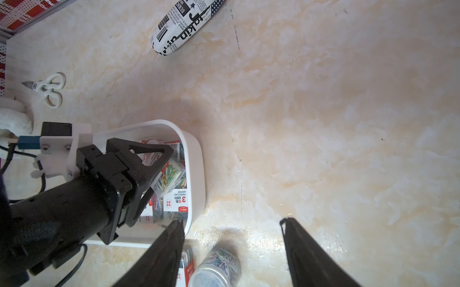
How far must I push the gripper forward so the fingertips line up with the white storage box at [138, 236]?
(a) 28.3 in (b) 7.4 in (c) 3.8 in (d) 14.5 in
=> (c) 3.8 in
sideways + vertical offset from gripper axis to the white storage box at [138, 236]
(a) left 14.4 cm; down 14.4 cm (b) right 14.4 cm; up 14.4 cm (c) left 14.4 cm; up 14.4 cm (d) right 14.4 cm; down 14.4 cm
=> (a) left 14.4 cm; down 14.4 cm
